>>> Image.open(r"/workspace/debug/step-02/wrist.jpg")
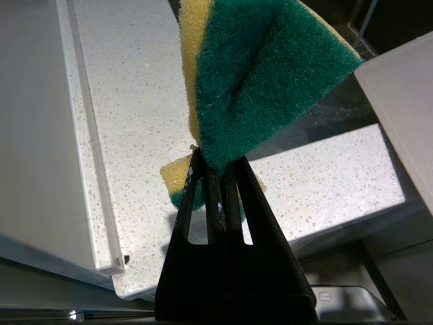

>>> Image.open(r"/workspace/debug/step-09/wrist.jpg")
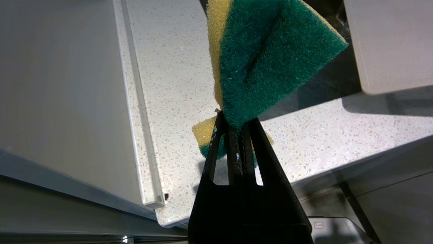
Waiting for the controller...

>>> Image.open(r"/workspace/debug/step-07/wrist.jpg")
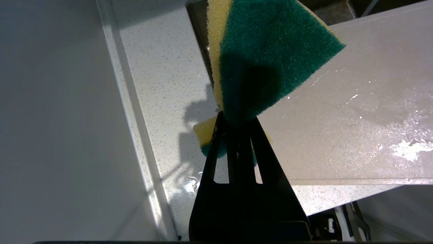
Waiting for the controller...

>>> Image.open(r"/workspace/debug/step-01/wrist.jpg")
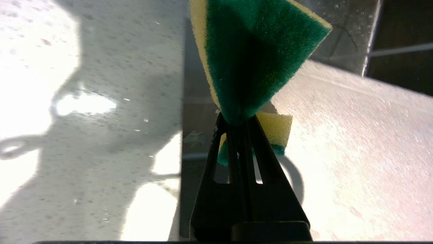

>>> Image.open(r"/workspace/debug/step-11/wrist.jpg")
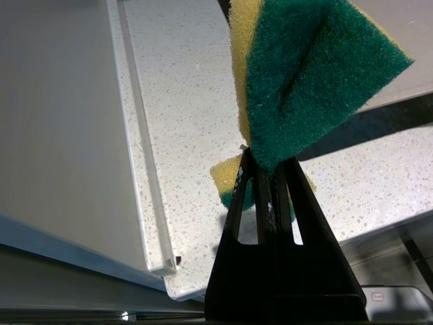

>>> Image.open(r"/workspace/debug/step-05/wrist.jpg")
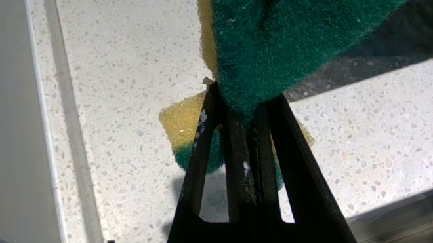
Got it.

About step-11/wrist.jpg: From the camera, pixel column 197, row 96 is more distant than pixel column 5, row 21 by 8 inches.
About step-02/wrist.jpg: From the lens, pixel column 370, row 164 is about 14 inches away.
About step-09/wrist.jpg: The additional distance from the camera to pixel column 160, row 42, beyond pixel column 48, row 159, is 12 inches.
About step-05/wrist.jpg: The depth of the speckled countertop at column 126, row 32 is 15 inches.
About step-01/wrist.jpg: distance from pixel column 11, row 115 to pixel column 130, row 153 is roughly 4 inches
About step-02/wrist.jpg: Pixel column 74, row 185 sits 11 inches from the camera.
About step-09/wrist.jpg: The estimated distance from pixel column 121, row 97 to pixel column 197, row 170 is 6 inches.
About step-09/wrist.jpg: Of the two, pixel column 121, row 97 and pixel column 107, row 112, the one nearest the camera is pixel column 107, row 112.
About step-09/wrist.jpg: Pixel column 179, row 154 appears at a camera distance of 13 inches.
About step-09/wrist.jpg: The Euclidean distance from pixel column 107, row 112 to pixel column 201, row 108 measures 6 inches.
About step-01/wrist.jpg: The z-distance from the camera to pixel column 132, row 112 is 8 inches.
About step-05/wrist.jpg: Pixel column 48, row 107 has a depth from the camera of 12 inches.
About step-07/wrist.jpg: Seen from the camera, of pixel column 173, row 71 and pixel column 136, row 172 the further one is pixel column 173, row 71.
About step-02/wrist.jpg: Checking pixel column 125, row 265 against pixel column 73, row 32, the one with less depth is pixel column 125, row 265.
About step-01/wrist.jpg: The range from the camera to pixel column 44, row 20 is 7 inches.
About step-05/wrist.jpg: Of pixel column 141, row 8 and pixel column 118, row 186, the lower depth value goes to pixel column 118, row 186.
